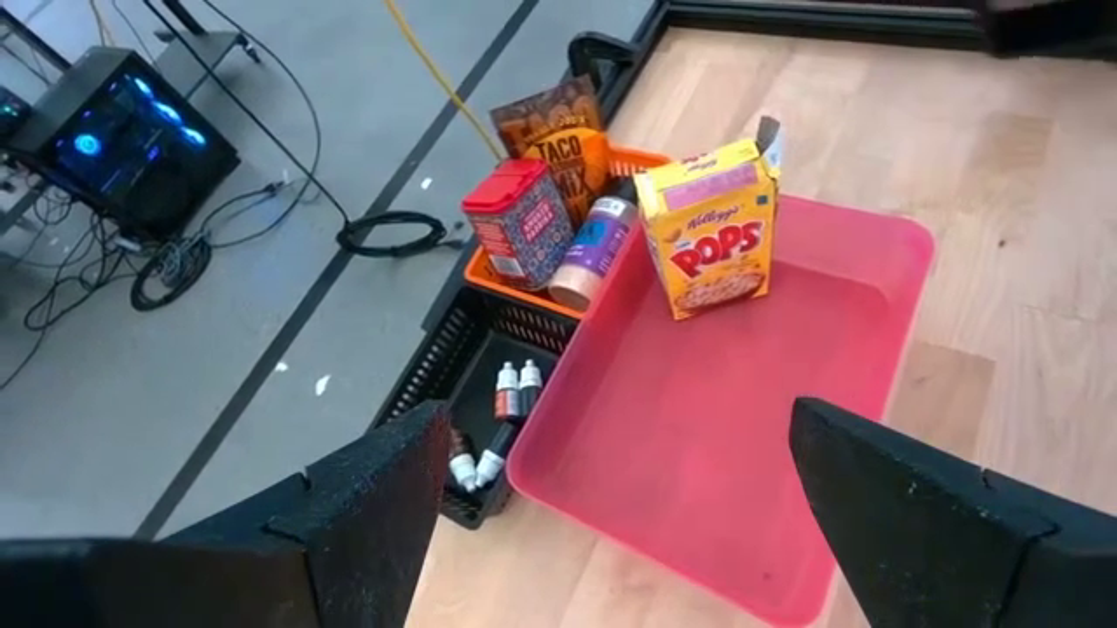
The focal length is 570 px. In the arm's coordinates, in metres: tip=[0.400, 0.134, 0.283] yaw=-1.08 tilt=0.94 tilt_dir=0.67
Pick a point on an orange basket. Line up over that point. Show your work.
Orange basket: pixel (479, 267)
Where the gripper would land: (693, 593)
Offset right in the picture ~ -0.133 m
Offset up in the picture ~ 0.228 m
Picture right, in the arm's axes = (cos(yaw), sin(yaw)) = (cos(-1.08), sin(-1.08)) = (0.471, -0.882)
Picture up, in the arm's axes = (-sin(yaw), cos(yaw)) = (0.882, 0.471)
Move = offset right * picture right + offset up * picture up = -0.133 * (0.471, -0.882) + 0.228 * (0.882, 0.471) = (0.138, 0.225) m
Goal = tip + move = (0.400, 0.134) + (0.138, 0.225) = (0.538, 0.359) m
Distance to move = sqrt(0.138**2 + 0.225**2) = 0.264 m
Already lined up (within 0.02 m)? 0.264 >= 0.02, so no
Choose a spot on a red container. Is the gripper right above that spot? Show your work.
Red container: pixel (513, 208)
Where the gripper would land: (693, 593)
Offset right in the picture ~ -0.091 m
Offset up in the picture ~ 0.240 m
Picture right, in the arm's axes = (cos(yaw), sin(yaw)) = (cos(-1.08), sin(-1.08)) = (0.471, -0.882)
Picture up, in the arm's axes = (-sin(yaw), cos(yaw)) = (0.882, 0.471)
Move = offset right * picture right + offset up * picture up = -0.091 * (0.471, -0.882) + 0.240 * (0.882, 0.471) = (0.169, 0.193) m
Goal = tip + move = (0.400, 0.134) + (0.169, 0.193) = (0.569, 0.327) m
Distance to move = sqrt(0.169**2 + 0.193**2) = 0.257 m
Lined up (within 0.02 m)? 0.257 >= 0.02, so no
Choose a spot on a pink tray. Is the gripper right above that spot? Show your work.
Pink tray: pixel (653, 454)
Where the gripper would land: (693, 593)
Offset right in the picture ~ -0.016 m
Offset up in the picture ~ 0.088 m
Picture right, in the arm's axes = (cos(yaw), sin(yaw)) = (cos(-1.08), sin(-1.08)) = (0.471, -0.882)
Picture up, in the arm's axes = (-sin(yaw), cos(yaw)) = (0.882, 0.471)
Move = offset right * picture right + offset up * picture up = -0.016 * (0.471, -0.882) + 0.088 * (0.882, 0.471) = (0.070, 0.056) m
Goal = tip + move = (0.400, 0.134) + (0.070, 0.056) = (0.470, 0.190) m
Distance to move = sqrt(0.070**2 + 0.056**2) = 0.090 m
Lined up (within 0.02 m)? 0.090 >= 0.02, so no
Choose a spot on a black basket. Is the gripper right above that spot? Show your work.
Black basket: pixel (494, 330)
Where the gripper would land: (693, 593)
Offset right in the picture ~ -0.136 m
Offset up in the picture ~ 0.198 m
Picture right, in the arm's axes = (cos(yaw), sin(yaw)) = (cos(-1.08), sin(-1.08)) = (0.471, -0.882)
Picture up, in the arm's axes = (-sin(yaw), cos(yaw)) = (0.882, 0.471)
Move = offset right * picture right + offset up * picture up = -0.136 * (0.471, -0.882) + 0.198 * (0.882, 0.471) = (0.111, 0.213) m
Goal = tip + move = (0.400, 0.134) + (0.111, 0.213) = (0.511, 0.347) m
Distance to move = sqrt(0.111**2 + 0.213**2) = 0.240 m
Lined up (within 0.02 m)? 0.240 >= 0.02, so no
